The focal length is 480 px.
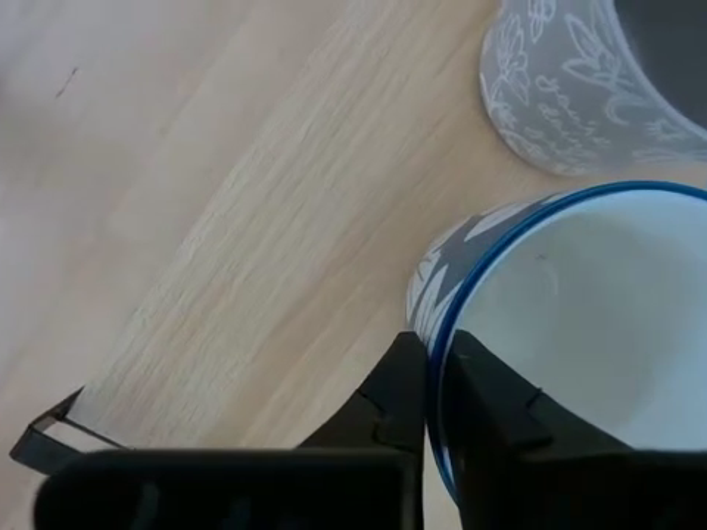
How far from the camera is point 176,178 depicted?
0.329 m

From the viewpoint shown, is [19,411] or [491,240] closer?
[491,240]

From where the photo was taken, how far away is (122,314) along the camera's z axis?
0.324 metres

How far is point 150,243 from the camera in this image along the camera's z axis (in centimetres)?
32.7

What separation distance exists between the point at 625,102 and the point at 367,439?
0.128m

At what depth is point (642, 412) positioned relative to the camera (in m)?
0.127

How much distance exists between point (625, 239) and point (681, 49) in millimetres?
128

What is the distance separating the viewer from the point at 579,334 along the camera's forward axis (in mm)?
147

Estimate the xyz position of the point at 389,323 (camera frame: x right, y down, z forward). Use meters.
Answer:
(0.016, 0.026, 0.211)

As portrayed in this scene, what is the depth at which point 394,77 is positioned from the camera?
0.211 metres

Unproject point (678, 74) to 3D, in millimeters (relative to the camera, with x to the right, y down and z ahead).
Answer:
(139, -82, 197)

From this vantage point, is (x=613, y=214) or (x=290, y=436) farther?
(x=290, y=436)

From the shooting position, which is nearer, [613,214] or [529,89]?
[613,214]

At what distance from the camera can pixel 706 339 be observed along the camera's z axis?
0.117 metres

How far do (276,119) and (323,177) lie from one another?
3.1 centimetres

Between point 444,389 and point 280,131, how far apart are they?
0.151 metres

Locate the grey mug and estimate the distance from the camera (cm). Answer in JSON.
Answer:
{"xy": [635, 74], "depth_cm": 12.5}

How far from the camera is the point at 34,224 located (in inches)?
12.38
